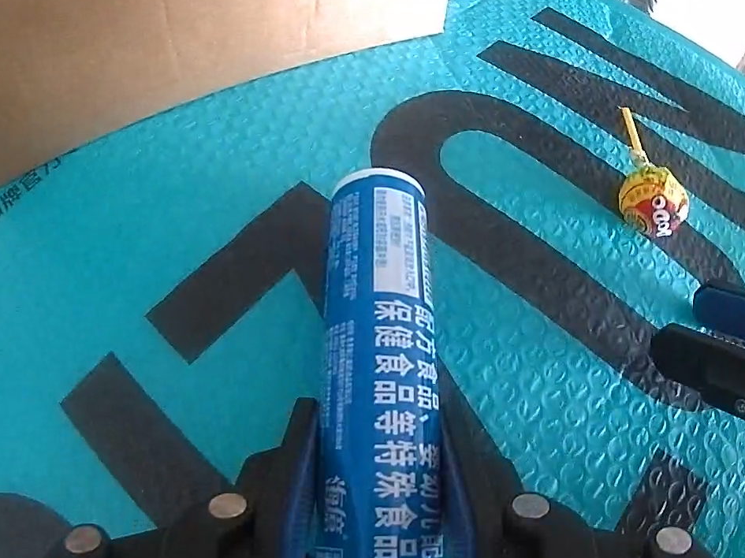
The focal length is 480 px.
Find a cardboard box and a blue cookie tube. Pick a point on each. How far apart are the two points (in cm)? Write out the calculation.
Cardboard box: at (132, 24), depth ≈ 13.6 cm
Blue cookie tube: at (377, 550), depth ≈ 8.6 cm
Gap in the image plane ≈ 16.8 cm
Depth gap = 13.6 - 8.6 = 5.0 cm
Distance = √(gap in the image plane² + depth gap²) = √(16.8² + 5.0²) = 17.5 cm
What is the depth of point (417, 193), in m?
0.135
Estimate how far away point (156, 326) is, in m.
0.136
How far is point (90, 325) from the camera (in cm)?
13.5
